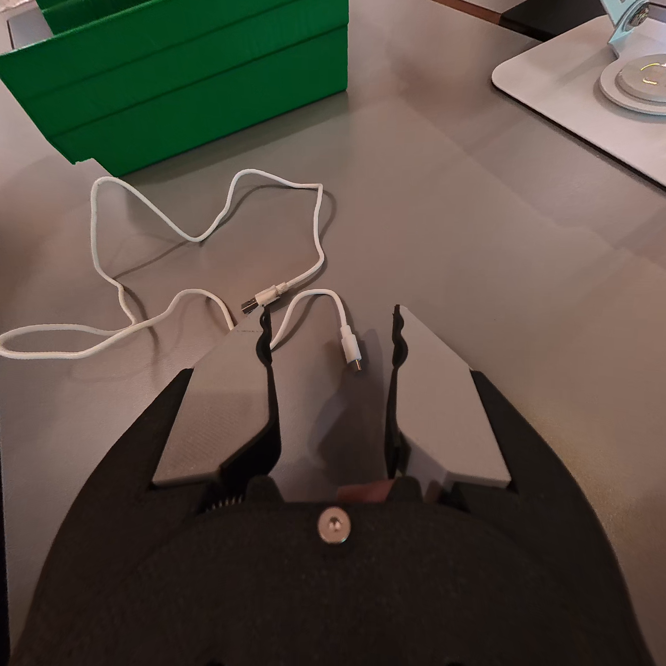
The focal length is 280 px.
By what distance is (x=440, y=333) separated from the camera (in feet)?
0.580

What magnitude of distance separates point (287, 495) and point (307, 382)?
2.46 inches

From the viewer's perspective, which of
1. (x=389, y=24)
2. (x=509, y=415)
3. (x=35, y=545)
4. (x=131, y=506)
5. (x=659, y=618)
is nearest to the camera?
(x=131, y=506)

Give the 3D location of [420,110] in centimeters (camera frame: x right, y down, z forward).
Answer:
(8.5, -21.5, 27.0)

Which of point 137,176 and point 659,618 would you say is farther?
point 137,176

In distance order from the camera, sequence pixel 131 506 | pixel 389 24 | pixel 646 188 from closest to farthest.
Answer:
pixel 131 506, pixel 646 188, pixel 389 24

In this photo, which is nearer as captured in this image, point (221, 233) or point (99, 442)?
point (99, 442)

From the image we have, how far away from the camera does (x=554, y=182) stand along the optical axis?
212 millimetres

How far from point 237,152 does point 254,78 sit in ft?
0.206

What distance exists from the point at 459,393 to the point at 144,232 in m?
0.291

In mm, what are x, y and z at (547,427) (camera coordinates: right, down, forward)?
(113, 50, 147)

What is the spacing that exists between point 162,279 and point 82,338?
0.239 feet

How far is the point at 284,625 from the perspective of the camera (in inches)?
1.54

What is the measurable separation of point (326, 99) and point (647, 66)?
0.910 ft

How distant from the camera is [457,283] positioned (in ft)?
0.621

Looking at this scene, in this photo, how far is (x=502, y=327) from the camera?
6.80 inches

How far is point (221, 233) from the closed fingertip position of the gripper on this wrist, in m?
0.148

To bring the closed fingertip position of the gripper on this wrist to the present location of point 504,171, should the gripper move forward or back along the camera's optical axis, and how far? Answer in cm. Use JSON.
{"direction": "forward", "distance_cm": 7.1}

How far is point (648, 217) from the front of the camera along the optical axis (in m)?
0.189

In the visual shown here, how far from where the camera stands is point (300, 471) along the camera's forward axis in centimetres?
15.5

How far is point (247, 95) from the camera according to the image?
269 mm

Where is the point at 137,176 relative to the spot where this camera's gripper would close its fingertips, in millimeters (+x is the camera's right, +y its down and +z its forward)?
(-202, -148, 137)

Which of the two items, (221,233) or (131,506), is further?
(221,233)

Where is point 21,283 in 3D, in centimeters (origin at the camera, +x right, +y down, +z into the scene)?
(-27.7, -4.4, 24.9)

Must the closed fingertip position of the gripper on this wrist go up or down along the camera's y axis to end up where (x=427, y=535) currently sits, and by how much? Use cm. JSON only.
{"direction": "down", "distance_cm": 4.9}

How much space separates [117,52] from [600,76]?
1.290 ft

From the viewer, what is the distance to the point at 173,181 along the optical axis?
0.913 ft
